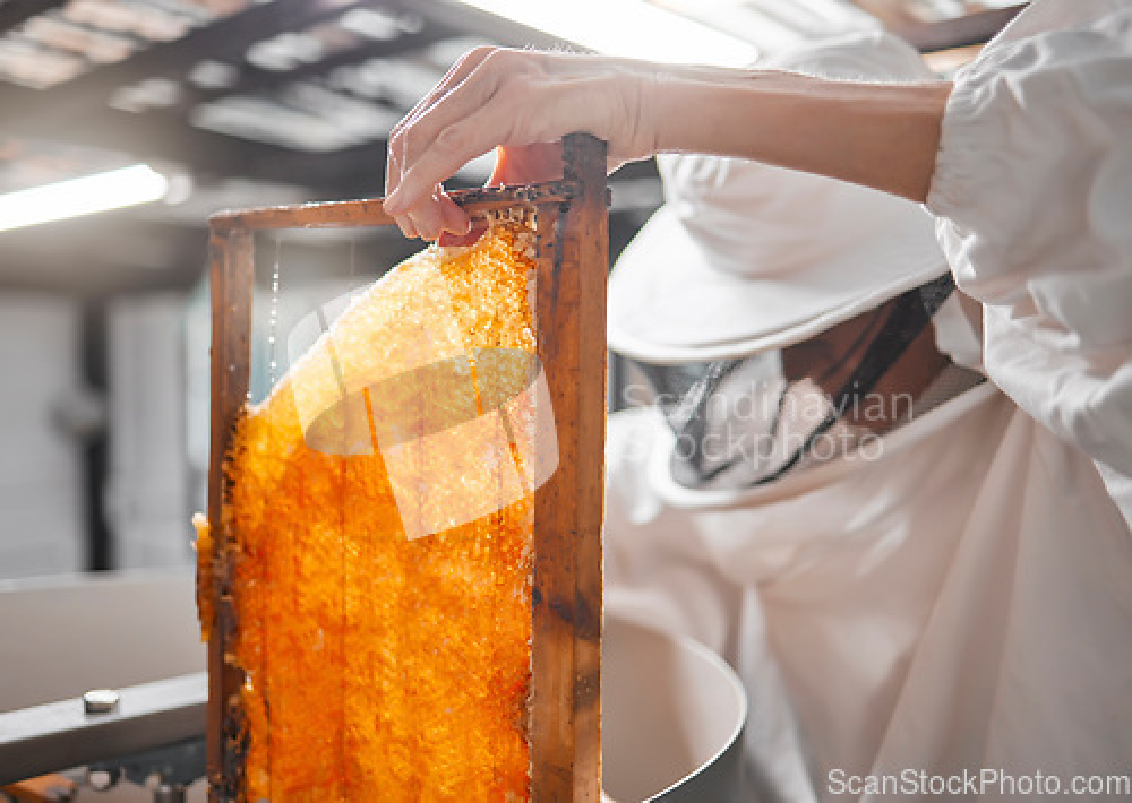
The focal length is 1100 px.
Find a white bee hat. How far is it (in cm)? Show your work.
Position in the image: (768, 240)
Edge pixels: (623, 353), (931, 78)
Apparent size = sqrt((931 - 623)^2 + (353 - 78)^2) = 413 px
Actual size ≈ 33.3 cm
Depth = focal length * actual size / apparent size = 1100 * 33.3 / 413 = 88.7 cm
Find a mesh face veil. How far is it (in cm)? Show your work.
Position in the image: (791, 399)
Edge pixels: (673, 451), (952, 288)
Apparent size = sqrt((952 - 673)^2 + (451 - 288)^2) = 323 px
Actual size ≈ 27.1 cm
Depth = focal length * actual size / apparent size = 1100 * 27.1 / 323 = 92.3 cm
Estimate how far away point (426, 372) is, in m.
0.619
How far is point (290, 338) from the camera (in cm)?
70.6
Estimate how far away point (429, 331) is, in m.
0.618
